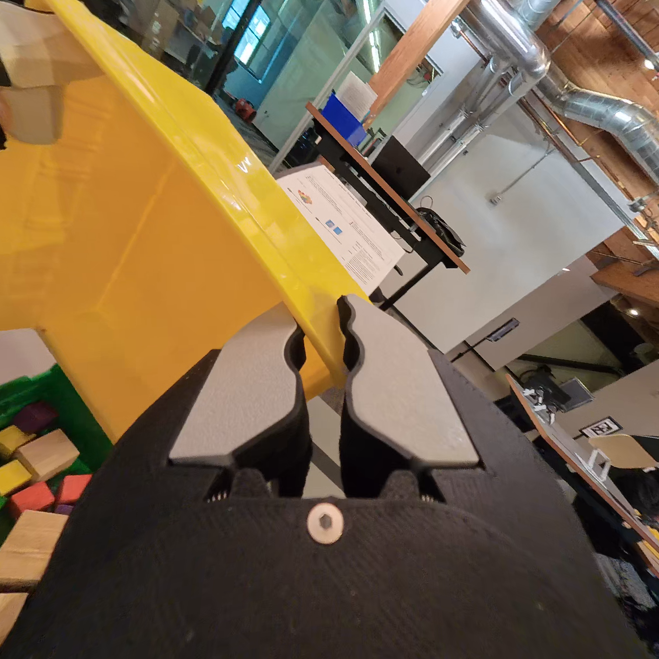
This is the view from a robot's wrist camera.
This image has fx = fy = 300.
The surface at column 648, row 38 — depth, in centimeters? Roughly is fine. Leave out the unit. 250
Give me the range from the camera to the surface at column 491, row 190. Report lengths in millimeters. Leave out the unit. 3992
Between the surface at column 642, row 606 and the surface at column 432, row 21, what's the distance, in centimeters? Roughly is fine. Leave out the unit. 512
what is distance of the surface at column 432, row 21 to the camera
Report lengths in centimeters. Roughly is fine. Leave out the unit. 204
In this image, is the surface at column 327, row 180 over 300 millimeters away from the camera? yes
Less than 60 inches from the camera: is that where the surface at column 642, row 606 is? no
